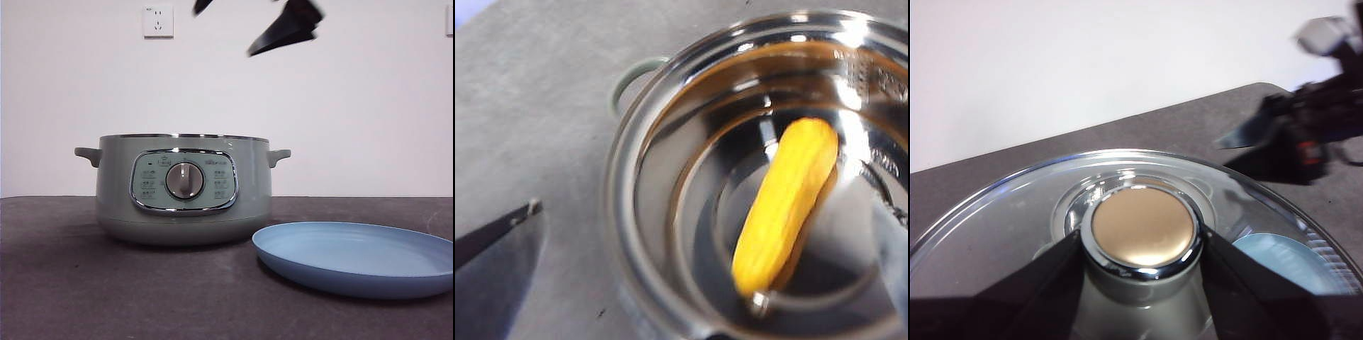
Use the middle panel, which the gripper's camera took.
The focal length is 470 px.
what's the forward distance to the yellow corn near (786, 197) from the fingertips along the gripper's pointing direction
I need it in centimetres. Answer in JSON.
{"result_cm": 16.0}
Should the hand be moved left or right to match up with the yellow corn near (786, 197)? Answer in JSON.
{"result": "right"}
